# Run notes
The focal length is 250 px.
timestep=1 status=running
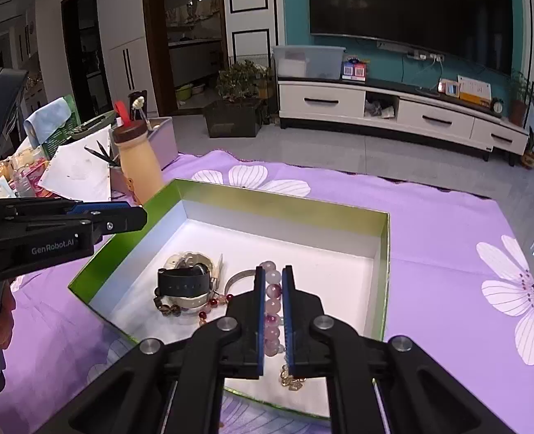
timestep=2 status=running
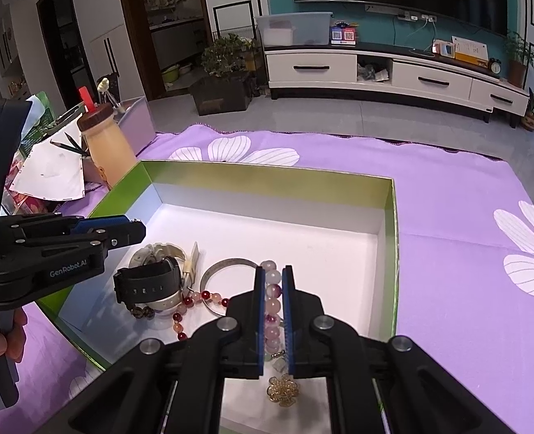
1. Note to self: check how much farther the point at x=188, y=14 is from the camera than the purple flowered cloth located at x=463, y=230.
2.59 meters.
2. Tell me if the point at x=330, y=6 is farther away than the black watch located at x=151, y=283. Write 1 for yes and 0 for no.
1
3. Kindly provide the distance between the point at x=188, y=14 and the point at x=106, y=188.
4.00 meters.
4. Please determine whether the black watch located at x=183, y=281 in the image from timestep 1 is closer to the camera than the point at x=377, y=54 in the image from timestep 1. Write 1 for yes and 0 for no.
1
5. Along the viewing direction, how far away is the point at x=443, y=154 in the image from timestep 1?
1.46 meters.
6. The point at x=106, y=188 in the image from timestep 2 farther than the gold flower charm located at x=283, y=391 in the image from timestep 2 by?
0.24 meters.
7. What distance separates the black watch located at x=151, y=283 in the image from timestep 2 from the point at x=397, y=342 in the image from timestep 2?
0.16 meters.
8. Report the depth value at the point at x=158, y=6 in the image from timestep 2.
2.54 meters.
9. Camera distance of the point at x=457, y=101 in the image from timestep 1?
1.28 meters.
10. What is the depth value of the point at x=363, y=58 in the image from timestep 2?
1.38 meters.
